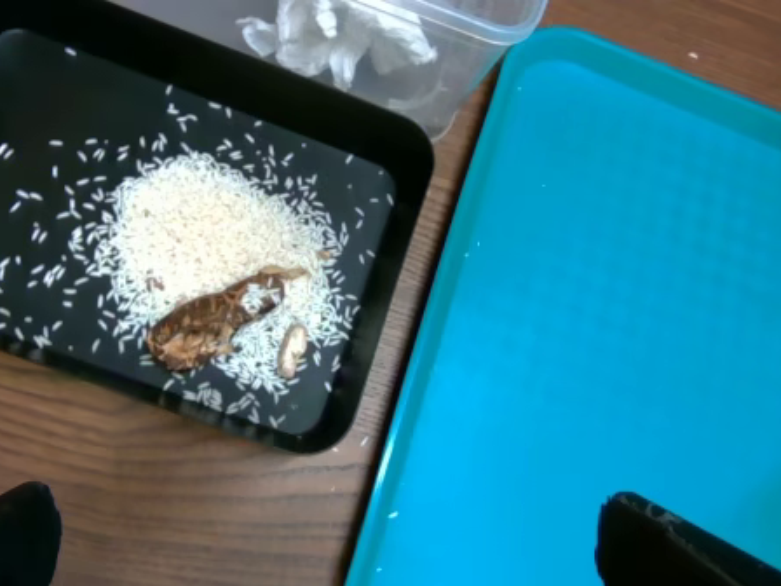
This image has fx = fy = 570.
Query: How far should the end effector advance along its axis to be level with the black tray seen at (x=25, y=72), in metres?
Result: 0.273
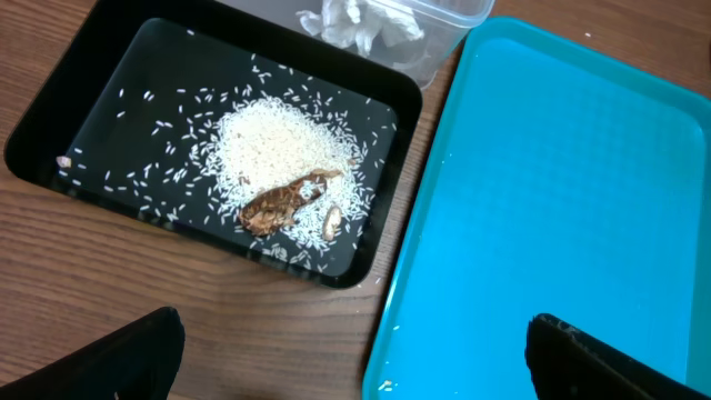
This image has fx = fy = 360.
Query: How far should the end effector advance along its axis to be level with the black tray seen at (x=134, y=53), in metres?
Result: 0.264
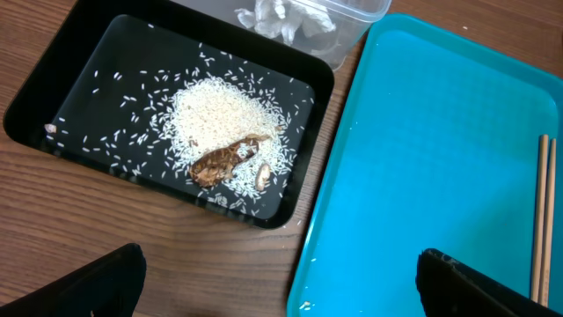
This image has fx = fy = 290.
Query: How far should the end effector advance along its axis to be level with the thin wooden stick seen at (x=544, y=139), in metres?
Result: 0.275
